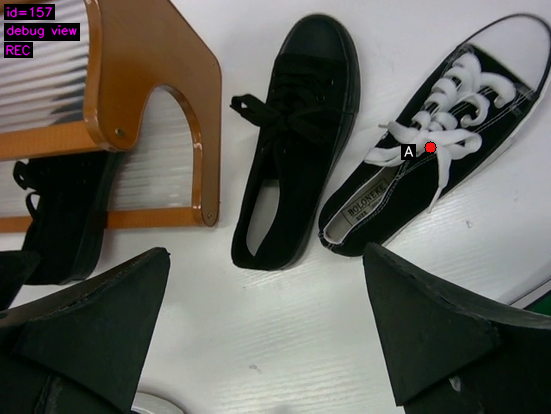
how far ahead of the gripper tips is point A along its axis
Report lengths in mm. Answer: 99 mm
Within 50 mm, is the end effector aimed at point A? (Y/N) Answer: N
